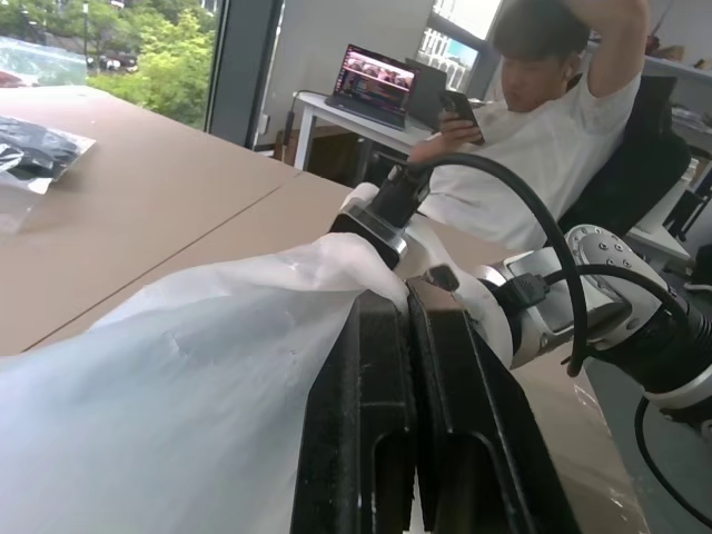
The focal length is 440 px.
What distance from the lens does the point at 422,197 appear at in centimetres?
21.4

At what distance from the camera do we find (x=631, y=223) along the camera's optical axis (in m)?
0.896

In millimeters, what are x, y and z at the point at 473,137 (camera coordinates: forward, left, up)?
(903, -243, 281)

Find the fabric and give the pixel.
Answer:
(168, 389)

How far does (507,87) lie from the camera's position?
91.7cm

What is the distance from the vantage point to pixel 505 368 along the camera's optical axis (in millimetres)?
67

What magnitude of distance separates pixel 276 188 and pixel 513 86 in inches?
24.47

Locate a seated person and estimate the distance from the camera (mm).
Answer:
[556, 124], 887 mm

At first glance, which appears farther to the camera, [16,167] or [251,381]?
[16,167]

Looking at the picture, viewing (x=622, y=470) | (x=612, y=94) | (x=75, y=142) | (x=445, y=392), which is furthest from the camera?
(x=612, y=94)

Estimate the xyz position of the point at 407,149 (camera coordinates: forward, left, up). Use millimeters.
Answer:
(1040, -122, 293)

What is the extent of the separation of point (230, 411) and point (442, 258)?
0.152 metres

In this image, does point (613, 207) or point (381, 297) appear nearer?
point (381, 297)

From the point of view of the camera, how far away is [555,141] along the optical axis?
34.97 inches

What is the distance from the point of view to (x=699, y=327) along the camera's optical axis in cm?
25.1

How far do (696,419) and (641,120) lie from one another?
841 mm

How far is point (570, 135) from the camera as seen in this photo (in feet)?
2.893

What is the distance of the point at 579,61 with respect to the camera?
2.892 feet
